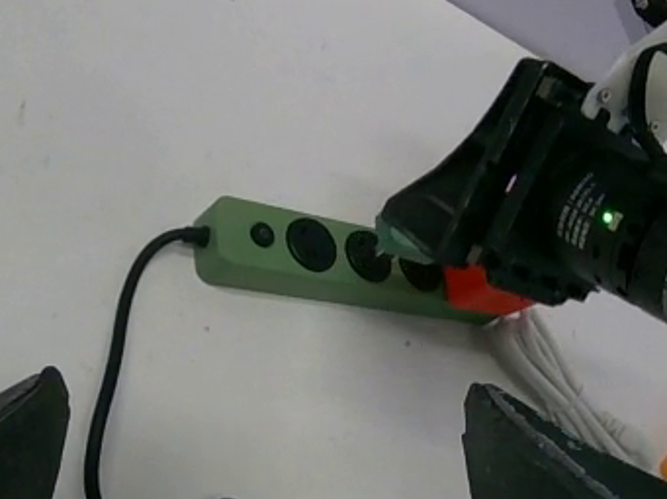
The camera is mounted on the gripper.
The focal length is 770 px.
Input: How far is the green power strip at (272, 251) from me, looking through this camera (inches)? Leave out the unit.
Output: 17.9
